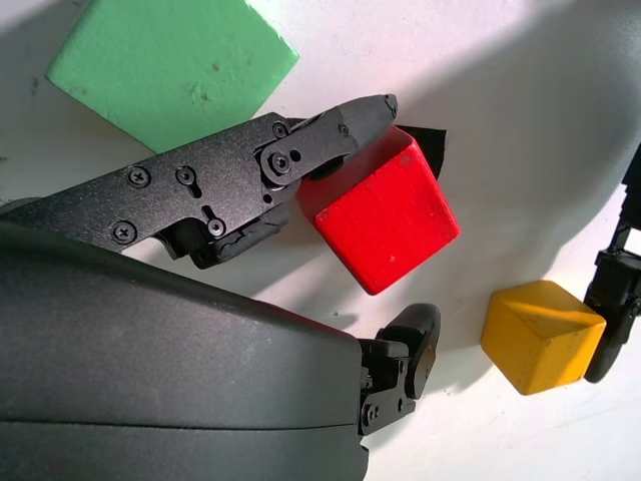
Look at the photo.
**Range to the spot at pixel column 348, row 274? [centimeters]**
21.4 cm.

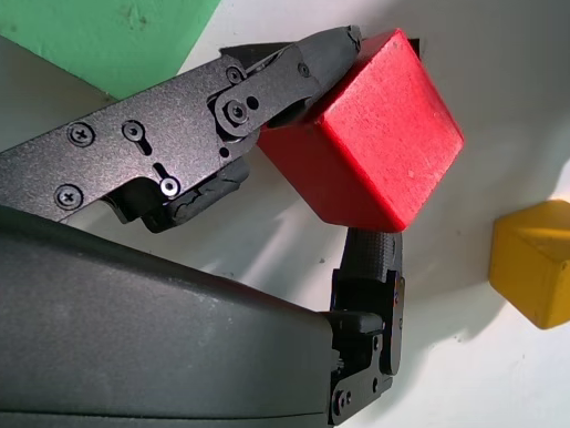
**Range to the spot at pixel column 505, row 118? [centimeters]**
21.7 cm.

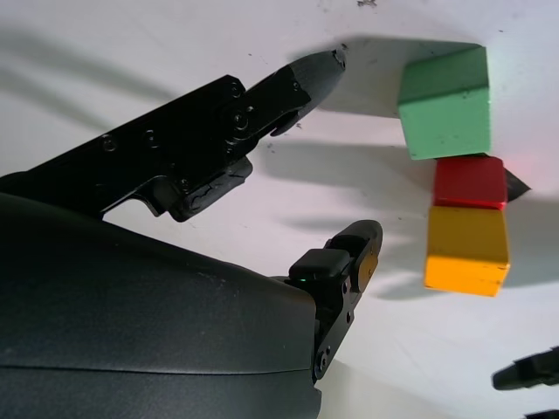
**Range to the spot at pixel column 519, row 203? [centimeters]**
29.1 cm.

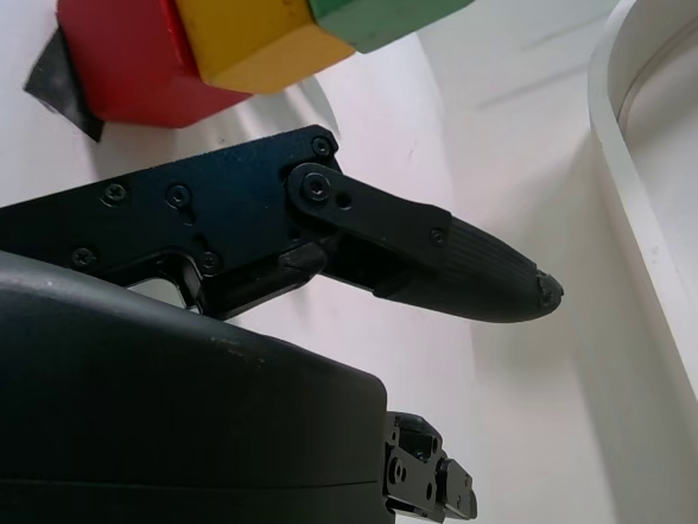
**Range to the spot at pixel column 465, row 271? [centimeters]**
9.8 cm.

